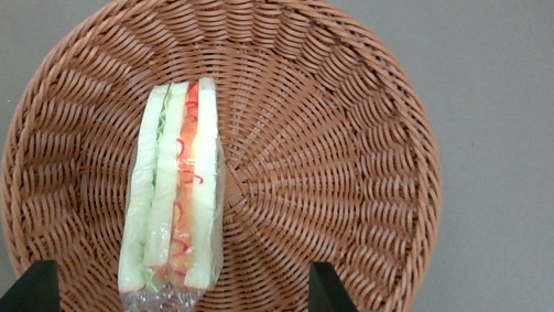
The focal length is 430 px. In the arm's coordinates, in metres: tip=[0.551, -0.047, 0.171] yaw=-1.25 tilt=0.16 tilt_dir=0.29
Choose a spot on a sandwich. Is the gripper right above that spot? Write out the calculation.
Sandwich: pixel (175, 204)
Going straight down, the gripper lands at: (194, 230)
Gap right in the image ≈ -0.011 m
Gap up in the image ≈ 0.012 m
Image right, in the arm's axes = (cos(yaw), sin(yaw)) = (cos(-1.25), sin(-1.25)) = (0.315, -0.949)
Image up, in the arm's axes = (-sin(yaw), cos(yaw)) = (0.949, 0.315)
Move = gap right * image right + gap up * image up = -0.011 * (0.315, -0.949) + 0.012 * (0.949, 0.315) = (0.008, 0.014) m
Target = tip + move = (0.551, -0.047) + (0.008, 0.014) = (0.559, -0.033) m
Length of the move = sqrt(0.008^2 + 0.014^2) = 0.016 m
Lined up (within 0.02 m)? 0.016 < 0.02, so yes
